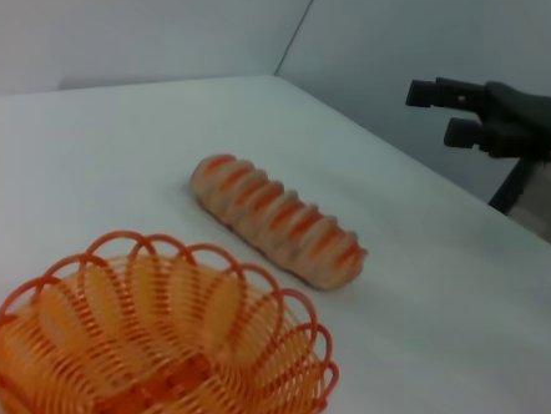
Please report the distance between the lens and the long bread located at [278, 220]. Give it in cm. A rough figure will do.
53 cm.
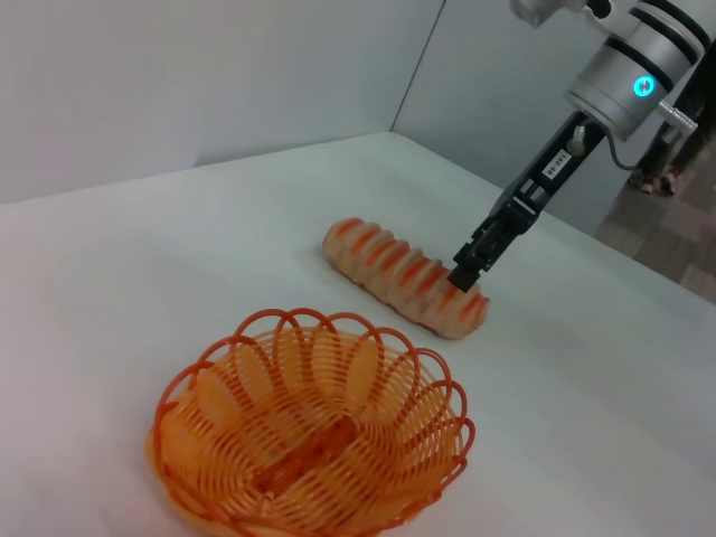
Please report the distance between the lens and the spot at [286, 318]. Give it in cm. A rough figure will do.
38 cm.
